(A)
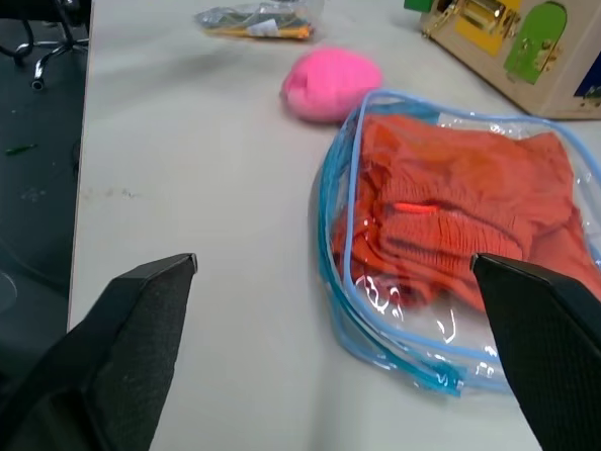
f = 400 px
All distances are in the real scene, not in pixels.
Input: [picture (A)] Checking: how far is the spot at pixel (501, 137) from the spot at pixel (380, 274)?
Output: 0.182 m
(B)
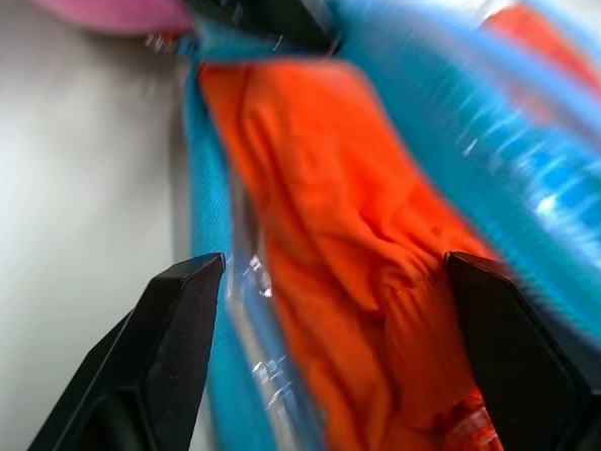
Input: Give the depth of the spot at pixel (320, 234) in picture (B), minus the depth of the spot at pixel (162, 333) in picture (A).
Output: 0.021 m
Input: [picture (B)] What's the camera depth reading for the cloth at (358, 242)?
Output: 0.096 m
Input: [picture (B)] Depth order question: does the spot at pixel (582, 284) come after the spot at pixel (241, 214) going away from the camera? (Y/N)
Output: N
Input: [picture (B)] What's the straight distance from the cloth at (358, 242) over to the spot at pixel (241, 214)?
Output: 0.039 m
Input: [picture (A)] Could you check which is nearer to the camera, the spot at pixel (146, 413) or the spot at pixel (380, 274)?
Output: the spot at pixel (146, 413)
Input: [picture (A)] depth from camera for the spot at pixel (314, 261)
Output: 0.253 m
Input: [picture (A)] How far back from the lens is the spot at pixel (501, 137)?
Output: 0.319 m
